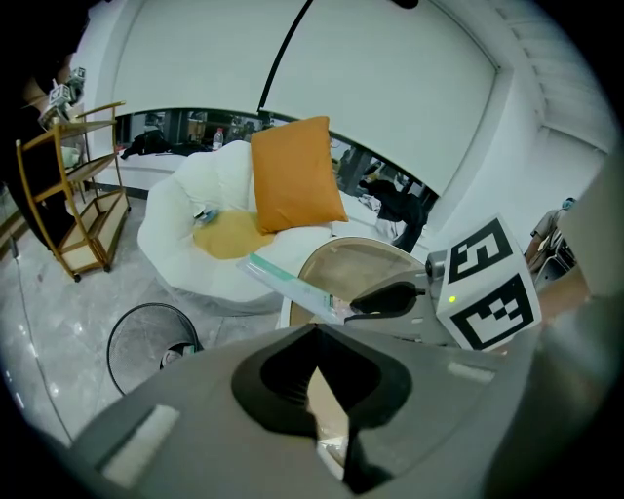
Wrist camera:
Please report the distance between the lens and pixel [229, 291]. I need it in inches. Around 17.7 inches.
Which one is less deep in the scene, pixel [334, 199] or pixel [445, 214]? Pixel [334, 199].
How far into the scene is pixel [204, 234], counting from the camera in inches? Around 20.3 inches.
Tell me the distance between pixel [229, 291] and pixel [334, 199]. I need it in inches. Around 20.3 inches.
Could you estimate how far pixel [355, 348] is from the camera in inches? Around 2.7 inches.
which of pixel [253, 283] and pixel [445, 319] does the camera see from farther away Pixel [253, 283].
